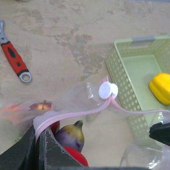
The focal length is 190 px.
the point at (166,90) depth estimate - 578 mm
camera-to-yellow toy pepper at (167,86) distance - 580 mm
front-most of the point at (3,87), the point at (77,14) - The point at (3,87)
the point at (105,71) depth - 606 mm
